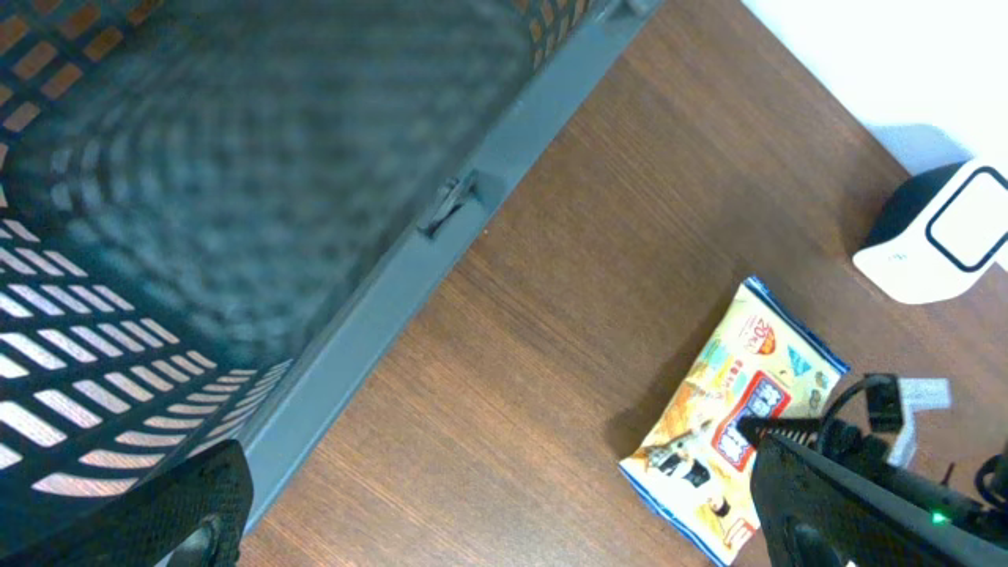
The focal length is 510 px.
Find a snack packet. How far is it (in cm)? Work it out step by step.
Location: (767, 370)
Opposite edges: (670, 522), (804, 326)
Size in pixels = √((804 − 670)² + (522 − 326)²) = 237 px
Physical size ≈ 23.4 cm
Depth = focal length × physical size ÷ size in pixels = 510 × 23.4 ÷ 237 = 50.4 cm
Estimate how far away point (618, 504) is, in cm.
45.0
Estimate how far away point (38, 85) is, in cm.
34.0
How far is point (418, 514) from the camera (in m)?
0.411
